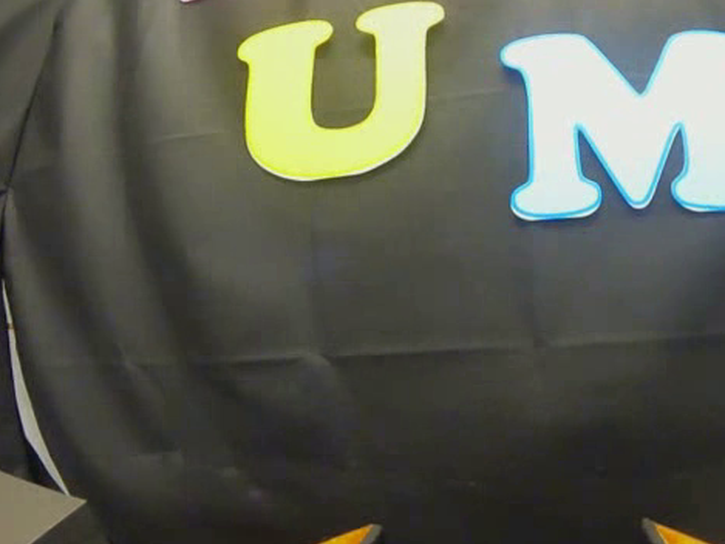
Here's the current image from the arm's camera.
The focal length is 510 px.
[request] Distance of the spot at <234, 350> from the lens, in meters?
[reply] ~0.745 meters
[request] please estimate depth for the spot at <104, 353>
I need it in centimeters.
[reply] ~77.1 centimeters
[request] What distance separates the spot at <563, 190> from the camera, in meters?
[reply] ~0.599 meters
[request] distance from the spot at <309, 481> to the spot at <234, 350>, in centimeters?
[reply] ~25.2 centimeters
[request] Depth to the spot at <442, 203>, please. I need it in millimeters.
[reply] ~665 millimeters
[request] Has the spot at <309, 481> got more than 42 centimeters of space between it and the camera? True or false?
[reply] True
